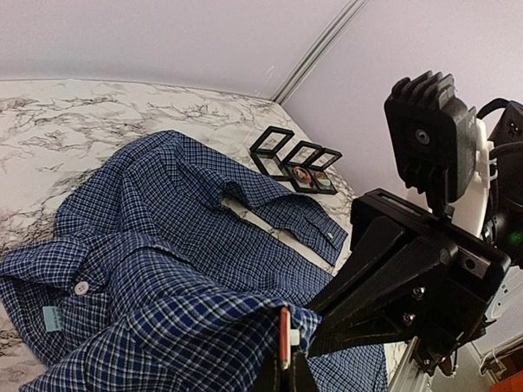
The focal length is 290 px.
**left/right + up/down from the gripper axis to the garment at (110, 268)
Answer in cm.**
left: 12.7 cm, down: 2.7 cm

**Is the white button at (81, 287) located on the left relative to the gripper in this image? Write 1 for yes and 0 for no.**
1

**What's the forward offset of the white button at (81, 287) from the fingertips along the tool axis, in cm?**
7.4 cm

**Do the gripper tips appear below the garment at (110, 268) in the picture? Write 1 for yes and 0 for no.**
1

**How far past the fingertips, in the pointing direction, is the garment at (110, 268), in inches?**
3.5 in

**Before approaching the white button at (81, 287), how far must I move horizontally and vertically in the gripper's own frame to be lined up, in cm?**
left: 14.9 cm, down: 3.6 cm

